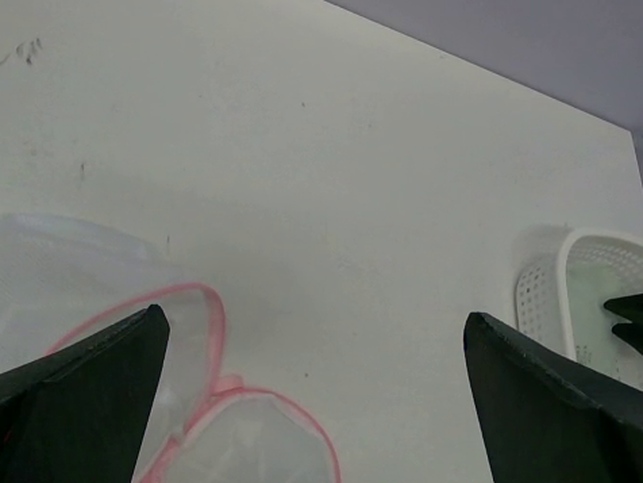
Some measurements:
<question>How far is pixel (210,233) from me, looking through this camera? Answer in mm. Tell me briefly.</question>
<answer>Roughly 458 millimeters from the viewpoint.</answer>
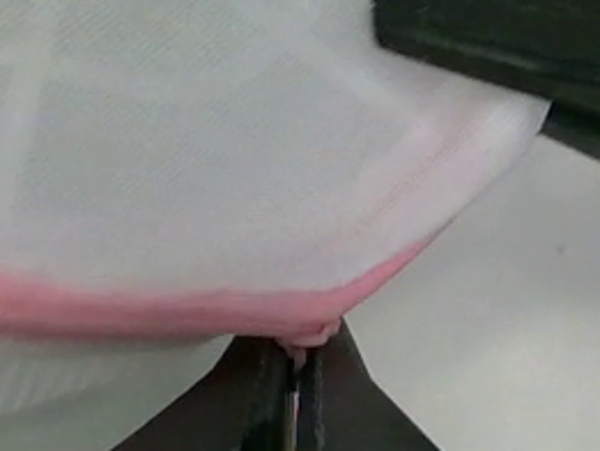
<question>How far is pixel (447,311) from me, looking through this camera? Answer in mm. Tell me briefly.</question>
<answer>Roughly 333 millimeters from the viewpoint.</answer>
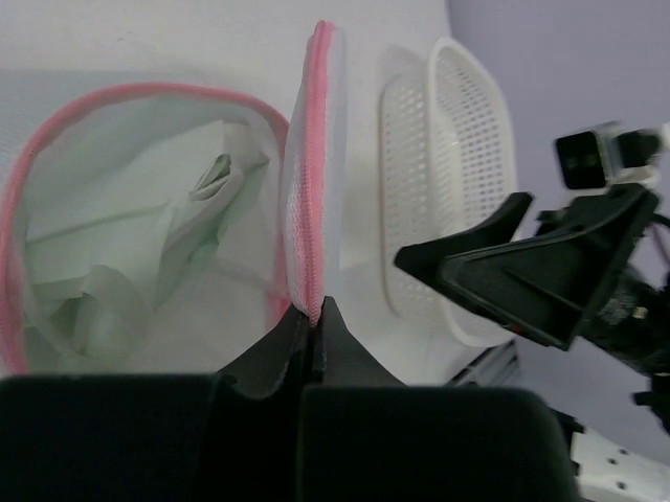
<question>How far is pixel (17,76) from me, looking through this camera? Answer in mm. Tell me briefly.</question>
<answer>Roughly 232 millimeters from the viewpoint.</answer>
